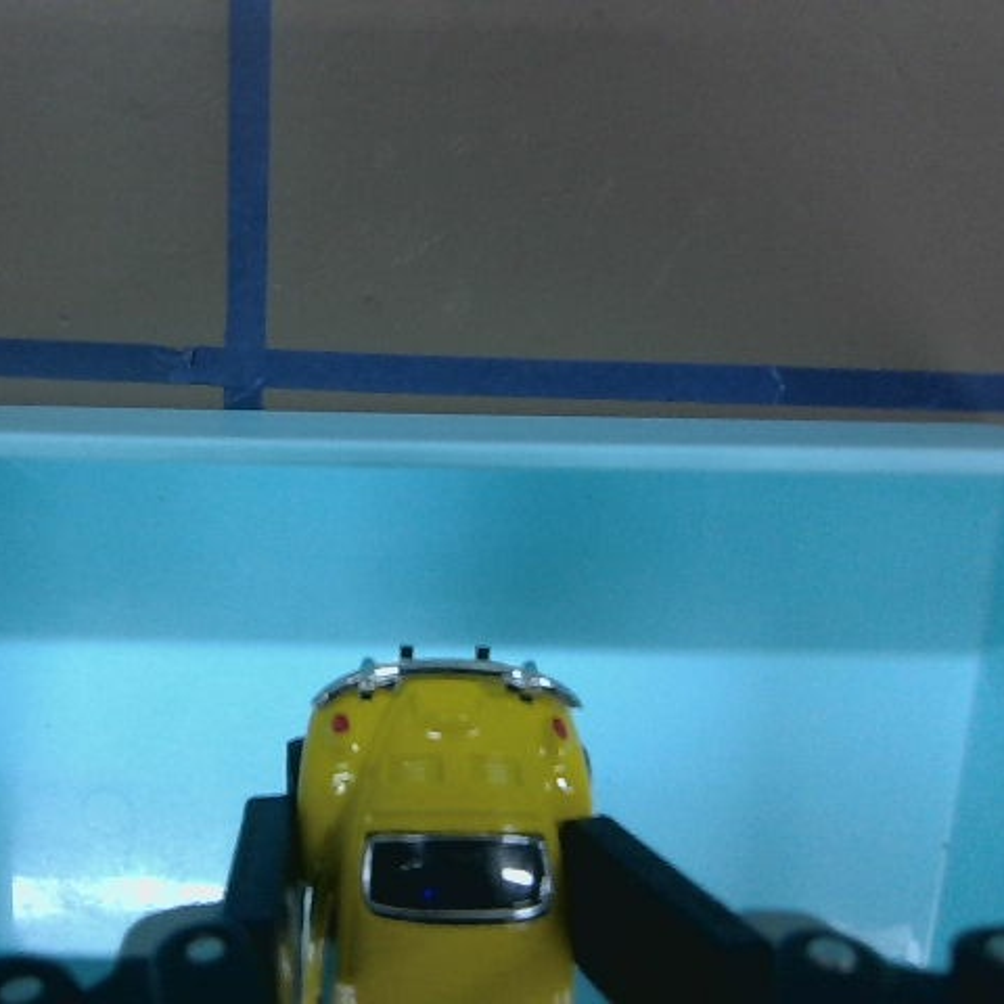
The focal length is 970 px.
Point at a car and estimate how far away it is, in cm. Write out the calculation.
Location: (446, 858)
Endpoints: (298, 820), (557, 833)
Span in pixels = √((557 − 298)² + (833 − 820)²) = 259 px
Physical span ≈ 3.8 cm
Depth = focal length × physical span ÷ span in pixels = 970 × 3.8 ÷ 259 = 14.2 cm
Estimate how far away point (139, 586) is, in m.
0.249
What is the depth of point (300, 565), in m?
0.248
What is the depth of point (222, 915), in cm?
11.7
